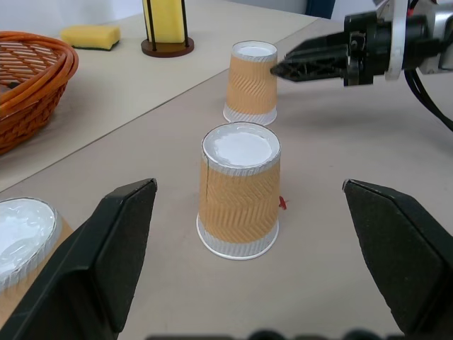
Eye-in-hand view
Q: Okay, and how long is the cup at (x=239, y=177)?
A: 0.103 meters.
Q: What's the grasp width for the cup at (x=239, y=177)?
A: 0.055 meters.
Q: closer one? the cup at (x=239, y=177) / the small red fleck at (x=284, y=207)
A: The cup.
